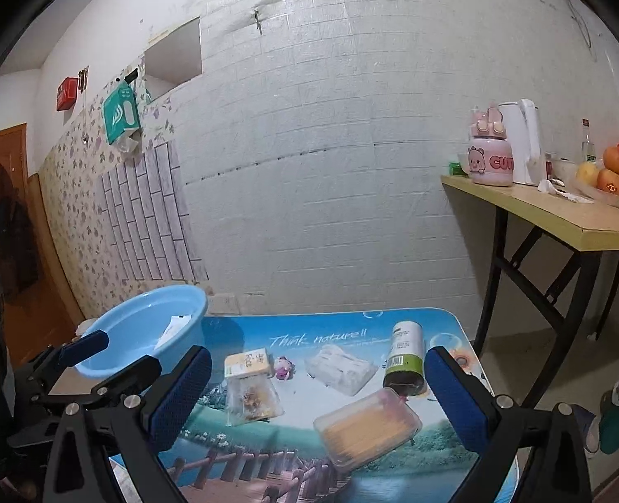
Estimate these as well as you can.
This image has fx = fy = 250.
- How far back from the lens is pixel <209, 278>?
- approximately 39.3 inches
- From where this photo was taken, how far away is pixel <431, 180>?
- approximately 27.4 inches
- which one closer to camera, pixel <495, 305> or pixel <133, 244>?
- pixel <495, 305>
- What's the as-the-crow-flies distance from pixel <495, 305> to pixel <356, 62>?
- approximately 39.4 inches
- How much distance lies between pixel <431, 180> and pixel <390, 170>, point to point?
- approximately 5.2 inches
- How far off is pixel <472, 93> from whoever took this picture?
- approximately 21.8 inches
